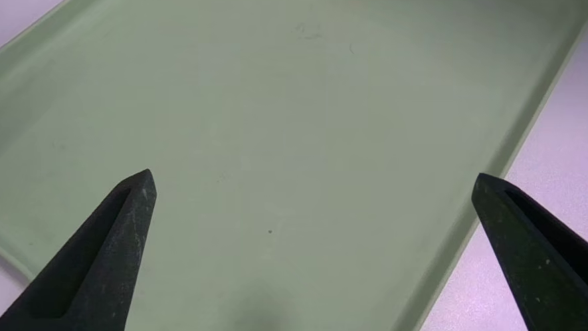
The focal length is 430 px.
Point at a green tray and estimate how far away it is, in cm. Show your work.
Location: (313, 86)
Endpoints: (53, 10), (466, 238)
Apparent span = sqrt((466 - 53)^2 + (238 - 10)^2) = 472 px
Physical span ≈ 27.4 cm
Distance = focal length * physical span / apparent span = 430 * 27.4 / 472 = 25.0 cm
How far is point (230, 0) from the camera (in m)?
0.281
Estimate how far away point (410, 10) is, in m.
0.292
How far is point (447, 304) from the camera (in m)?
0.221
